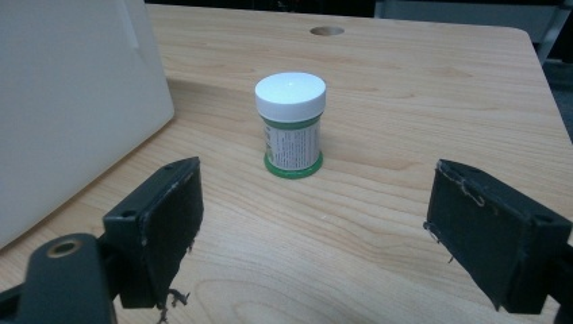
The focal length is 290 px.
<question>Can the hand, opened 2 cm, get around the small bottle?</question>
<answer>No</answer>
<question>What's the overall length of the small bottle (cm)? Tell me briefly.</question>
<answer>Around 6.4 cm, longest side.</answer>
<question>So how far away from us is the small bottle in this picture (cm)? Tell me briefly.</question>
<answer>Roughly 16.2 cm.</answer>
